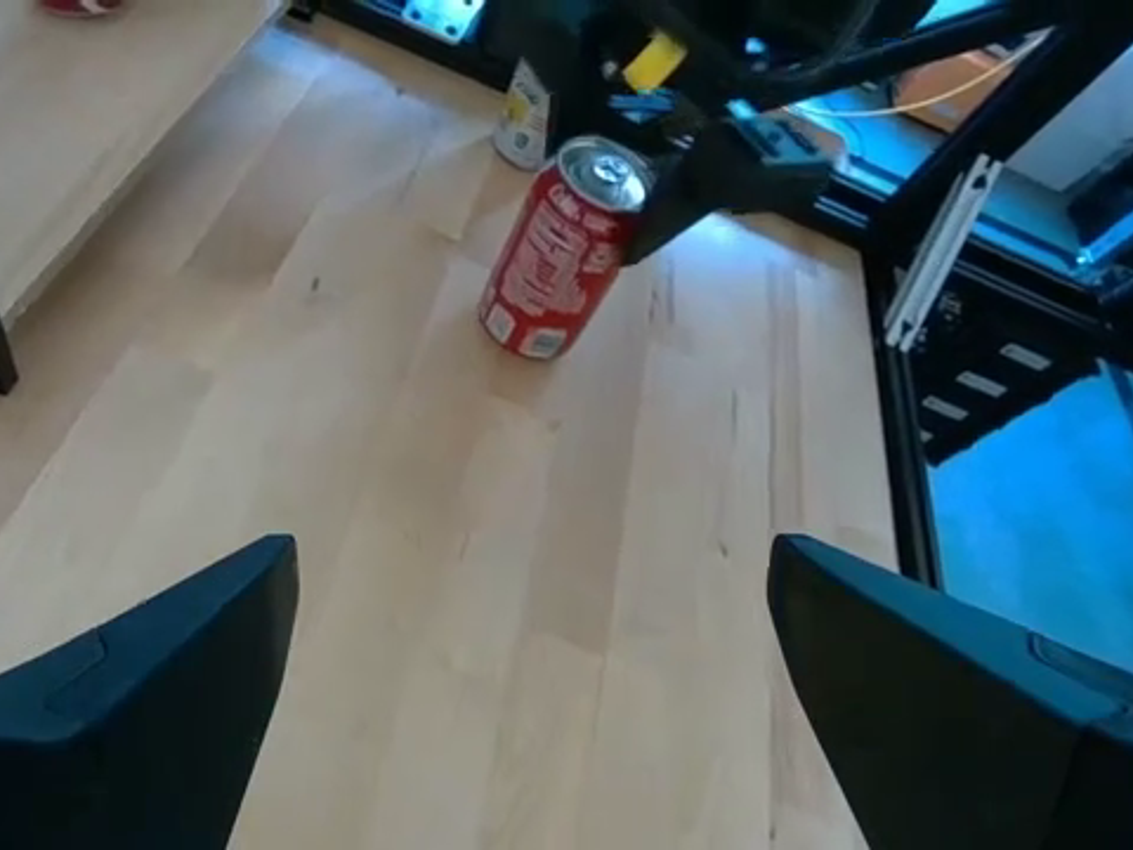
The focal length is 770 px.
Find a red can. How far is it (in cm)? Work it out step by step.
Pixel: (555, 272)
Opposite edges: (517, 353), (615, 144)
Apparent size = √((615 − 517)² + (353 − 144)²) = 231 px
Real size ≈ 12.7 cm
Distance from the camera = focal length × real size ÷ apparent size = 770 × 12.7 ÷ 231 = 42.3 cm
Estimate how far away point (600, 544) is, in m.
0.413
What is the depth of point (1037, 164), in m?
2.833
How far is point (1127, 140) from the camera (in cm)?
268.1
